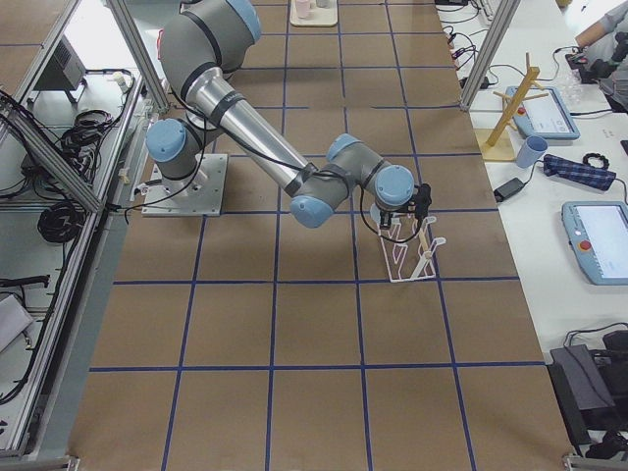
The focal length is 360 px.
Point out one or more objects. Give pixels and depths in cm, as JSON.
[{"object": "blue cup on desk", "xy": [534, 147], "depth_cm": 130.3}, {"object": "blue plaid cloth case", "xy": [568, 171], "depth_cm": 130.7}, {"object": "aluminium frame post", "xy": [497, 33], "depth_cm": 113.8}, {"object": "wooden mug tree stand", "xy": [496, 142], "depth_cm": 139.3}, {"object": "black bead bracelet", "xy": [586, 157], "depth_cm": 138.1}, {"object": "cream serving tray", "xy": [314, 19], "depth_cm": 171.2}]
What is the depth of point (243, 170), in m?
1.27
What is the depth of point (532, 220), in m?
1.25
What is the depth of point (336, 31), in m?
1.67
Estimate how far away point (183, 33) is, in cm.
66.1
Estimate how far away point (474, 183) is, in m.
1.23
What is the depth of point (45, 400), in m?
1.63
